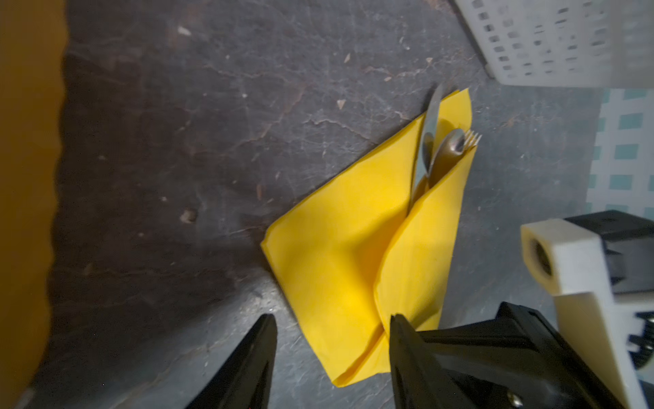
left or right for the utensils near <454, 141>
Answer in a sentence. From the hand's current position, the utensils near <454, 141> is to the right.
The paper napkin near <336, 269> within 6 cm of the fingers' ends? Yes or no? Yes
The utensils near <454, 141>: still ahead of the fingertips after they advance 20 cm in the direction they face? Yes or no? No
